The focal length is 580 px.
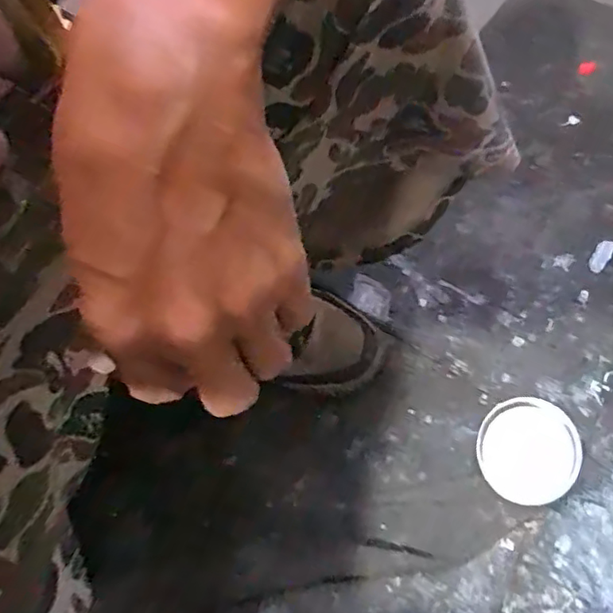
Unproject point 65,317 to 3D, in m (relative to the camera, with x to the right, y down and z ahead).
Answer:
(-0.117, 0.002, 0.342)

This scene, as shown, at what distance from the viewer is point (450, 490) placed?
0.541 m

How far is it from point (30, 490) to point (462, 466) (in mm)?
346

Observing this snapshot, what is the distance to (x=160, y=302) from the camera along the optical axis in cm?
20.7

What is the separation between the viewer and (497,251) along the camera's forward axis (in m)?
0.627

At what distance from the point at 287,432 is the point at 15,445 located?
0.945ft

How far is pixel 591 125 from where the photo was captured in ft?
2.229

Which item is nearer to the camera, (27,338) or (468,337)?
(27,338)

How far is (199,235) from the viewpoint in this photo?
20.1 centimetres

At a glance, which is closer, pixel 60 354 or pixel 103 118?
pixel 103 118

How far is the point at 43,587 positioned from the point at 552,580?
37.9 centimetres

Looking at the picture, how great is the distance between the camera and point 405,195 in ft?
1.457

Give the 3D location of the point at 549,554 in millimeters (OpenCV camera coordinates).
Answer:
(218, 218, 501)

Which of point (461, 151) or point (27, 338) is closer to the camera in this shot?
point (27, 338)

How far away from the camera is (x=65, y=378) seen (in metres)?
0.357

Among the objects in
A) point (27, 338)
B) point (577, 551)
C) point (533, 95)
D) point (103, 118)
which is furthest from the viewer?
point (533, 95)

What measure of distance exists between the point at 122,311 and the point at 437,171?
271 mm

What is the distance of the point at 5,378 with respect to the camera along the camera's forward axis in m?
0.327

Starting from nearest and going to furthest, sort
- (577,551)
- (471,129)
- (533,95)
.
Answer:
(471,129) < (577,551) < (533,95)

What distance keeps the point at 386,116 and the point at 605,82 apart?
1.717ft

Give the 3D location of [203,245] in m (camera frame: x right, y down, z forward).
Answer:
(-0.030, -0.021, 0.203)

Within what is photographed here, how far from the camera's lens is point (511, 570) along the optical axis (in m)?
0.501

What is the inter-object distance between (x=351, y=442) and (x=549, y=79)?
535 mm
